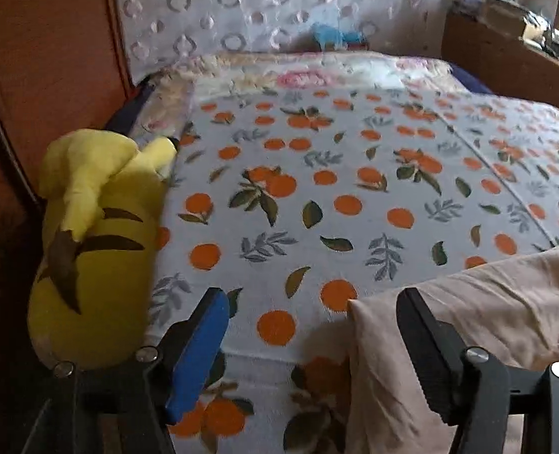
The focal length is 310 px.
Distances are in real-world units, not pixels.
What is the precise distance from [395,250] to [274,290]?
3.03 inches

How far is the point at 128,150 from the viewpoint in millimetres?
377

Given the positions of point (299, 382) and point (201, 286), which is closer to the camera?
point (299, 382)

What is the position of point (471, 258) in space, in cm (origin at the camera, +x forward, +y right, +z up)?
(17.1, 12.3, -2.1)

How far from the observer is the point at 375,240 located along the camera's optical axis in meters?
0.186

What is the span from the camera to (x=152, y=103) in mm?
832

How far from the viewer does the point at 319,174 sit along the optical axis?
0.761 ft

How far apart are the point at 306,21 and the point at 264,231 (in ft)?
6.287

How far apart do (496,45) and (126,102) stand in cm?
190.6

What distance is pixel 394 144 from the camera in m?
0.260

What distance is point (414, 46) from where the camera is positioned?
1.731 meters

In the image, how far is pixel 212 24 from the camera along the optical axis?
1566 mm

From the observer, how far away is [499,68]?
128.2 centimetres

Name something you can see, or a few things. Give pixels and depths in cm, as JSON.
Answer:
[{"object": "orange-print blanket", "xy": [319, 191], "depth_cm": 21.8}]

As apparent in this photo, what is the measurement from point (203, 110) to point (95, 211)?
170 millimetres

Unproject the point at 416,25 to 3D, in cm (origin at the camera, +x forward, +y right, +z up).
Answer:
(161.7, 89.0, 136.5)

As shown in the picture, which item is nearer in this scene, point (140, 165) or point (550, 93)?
point (140, 165)

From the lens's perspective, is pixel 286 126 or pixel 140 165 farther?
pixel 140 165
